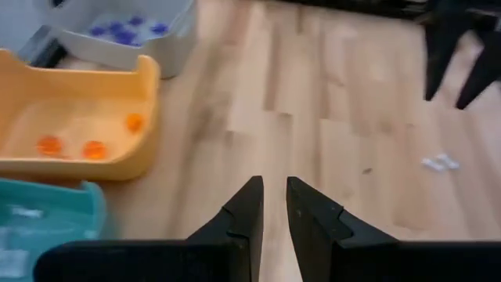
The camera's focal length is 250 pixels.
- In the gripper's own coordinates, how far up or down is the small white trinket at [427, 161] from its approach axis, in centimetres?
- 8.7 cm down
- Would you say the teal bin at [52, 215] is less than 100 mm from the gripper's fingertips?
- Nope
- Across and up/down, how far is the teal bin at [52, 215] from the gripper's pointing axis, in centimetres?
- 22.6 cm to the left; 11.0 cm down
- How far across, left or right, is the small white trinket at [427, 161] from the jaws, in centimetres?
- 23.0 cm to the right
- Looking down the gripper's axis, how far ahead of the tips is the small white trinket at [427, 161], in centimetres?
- 22.3 cm
